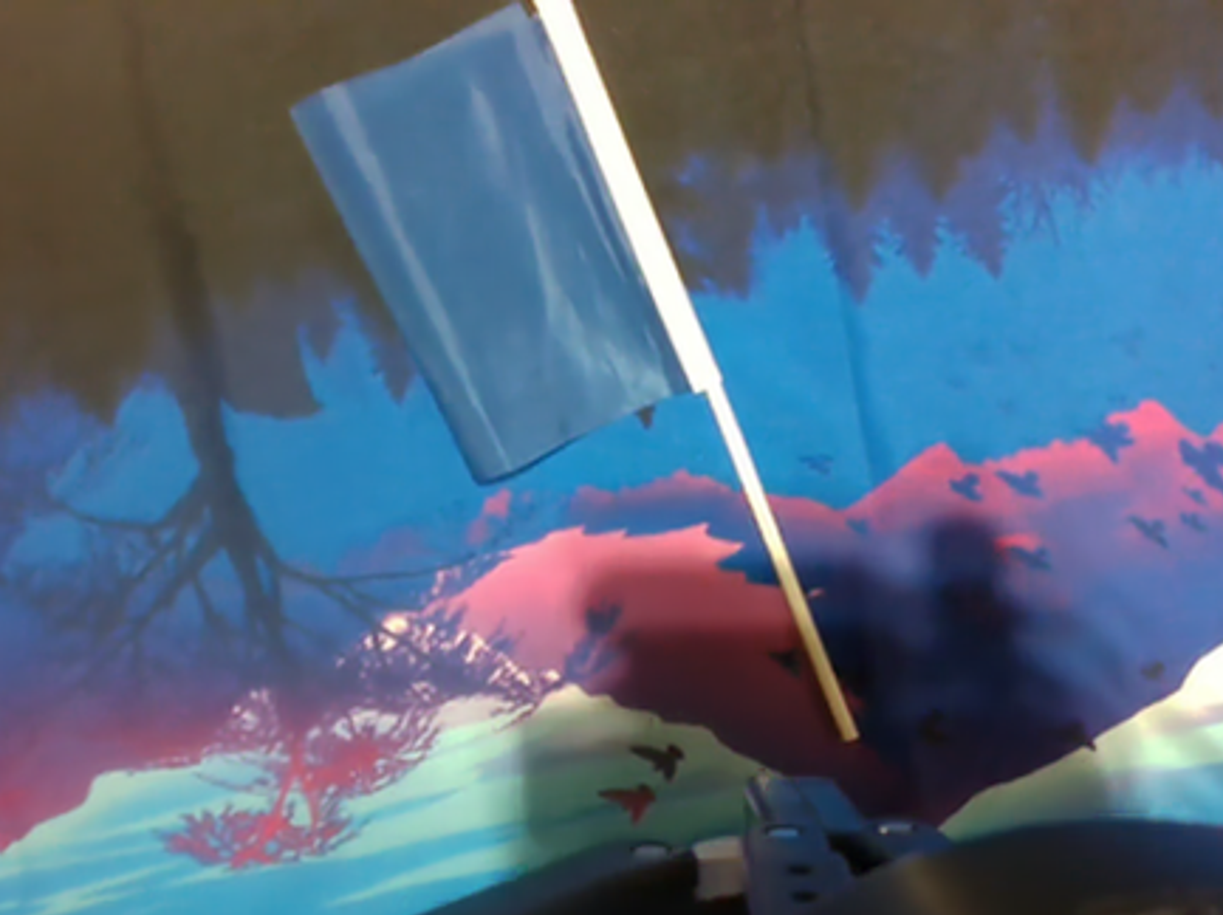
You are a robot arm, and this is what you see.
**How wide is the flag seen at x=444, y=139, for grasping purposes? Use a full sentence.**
The estimated width of the flag seen at x=444, y=139 is 3.4 in.

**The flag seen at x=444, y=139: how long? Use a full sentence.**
At its longest, the flag seen at x=444, y=139 measures roughly 5.6 in.

